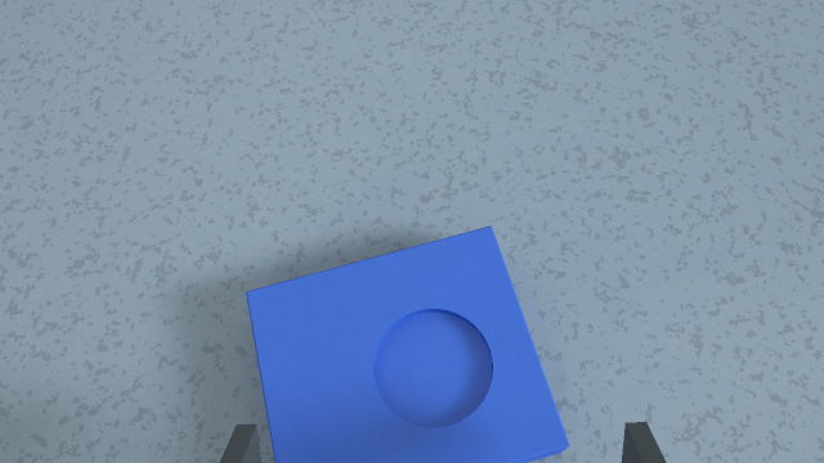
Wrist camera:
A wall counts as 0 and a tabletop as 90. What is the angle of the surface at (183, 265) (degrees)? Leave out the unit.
90
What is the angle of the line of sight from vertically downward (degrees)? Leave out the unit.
25
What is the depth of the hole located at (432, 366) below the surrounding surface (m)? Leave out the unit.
0.003
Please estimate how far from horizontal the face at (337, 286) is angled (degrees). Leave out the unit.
0
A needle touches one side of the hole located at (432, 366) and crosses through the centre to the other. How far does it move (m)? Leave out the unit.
0.030
